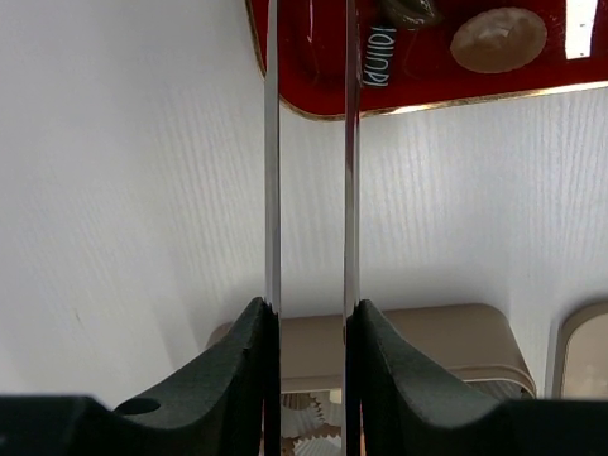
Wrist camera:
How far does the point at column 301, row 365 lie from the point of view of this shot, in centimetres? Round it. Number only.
25

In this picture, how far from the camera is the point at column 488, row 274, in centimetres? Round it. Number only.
27

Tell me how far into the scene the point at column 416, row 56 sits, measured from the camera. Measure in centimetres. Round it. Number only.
22

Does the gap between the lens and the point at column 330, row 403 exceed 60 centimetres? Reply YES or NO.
NO

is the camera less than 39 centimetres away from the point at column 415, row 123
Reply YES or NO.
YES

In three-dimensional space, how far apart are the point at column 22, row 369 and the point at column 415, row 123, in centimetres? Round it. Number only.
30

